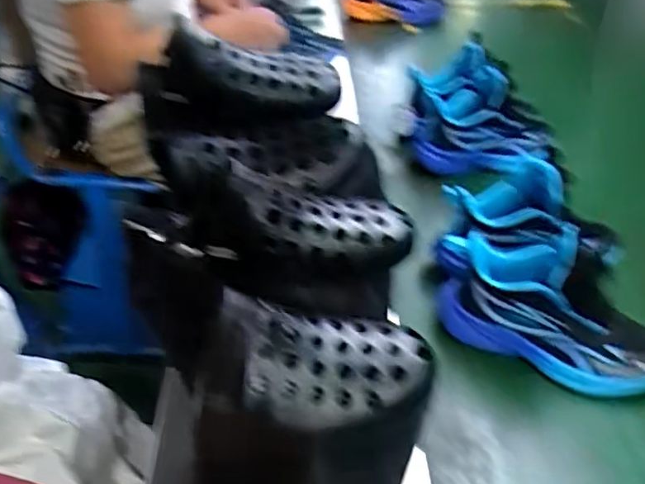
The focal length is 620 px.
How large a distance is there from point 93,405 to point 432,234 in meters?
0.467

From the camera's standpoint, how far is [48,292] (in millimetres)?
1362

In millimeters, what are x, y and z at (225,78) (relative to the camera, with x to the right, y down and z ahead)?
(-76, -126, 483)

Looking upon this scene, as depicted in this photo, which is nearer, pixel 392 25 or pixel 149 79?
pixel 149 79

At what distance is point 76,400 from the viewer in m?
0.682

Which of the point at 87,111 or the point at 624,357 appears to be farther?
the point at 87,111

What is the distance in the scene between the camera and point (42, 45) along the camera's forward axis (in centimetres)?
100.3

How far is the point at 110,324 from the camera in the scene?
1381mm

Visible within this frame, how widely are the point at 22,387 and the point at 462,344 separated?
1.569 ft

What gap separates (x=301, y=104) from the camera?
50.4cm

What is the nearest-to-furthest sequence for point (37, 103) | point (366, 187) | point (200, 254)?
point (200, 254) → point (366, 187) → point (37, 103)

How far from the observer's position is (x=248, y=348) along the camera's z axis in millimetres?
329

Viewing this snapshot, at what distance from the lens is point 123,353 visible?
4.652 feet

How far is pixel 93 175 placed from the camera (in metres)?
1.177

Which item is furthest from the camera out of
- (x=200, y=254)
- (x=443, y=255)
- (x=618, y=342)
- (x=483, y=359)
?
(x=443, y=255)

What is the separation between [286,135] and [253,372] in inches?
8.66

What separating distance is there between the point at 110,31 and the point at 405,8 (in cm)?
87.3

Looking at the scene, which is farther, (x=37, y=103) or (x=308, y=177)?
(x=37, y=103)

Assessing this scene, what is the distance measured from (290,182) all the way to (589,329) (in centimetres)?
34.7

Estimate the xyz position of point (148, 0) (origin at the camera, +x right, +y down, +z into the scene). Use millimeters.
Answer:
(-252, -348, 897)

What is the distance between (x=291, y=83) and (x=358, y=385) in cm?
26.5

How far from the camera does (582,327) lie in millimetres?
616

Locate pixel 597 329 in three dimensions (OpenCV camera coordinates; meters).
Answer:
(0.267, 0.086, 0.615)
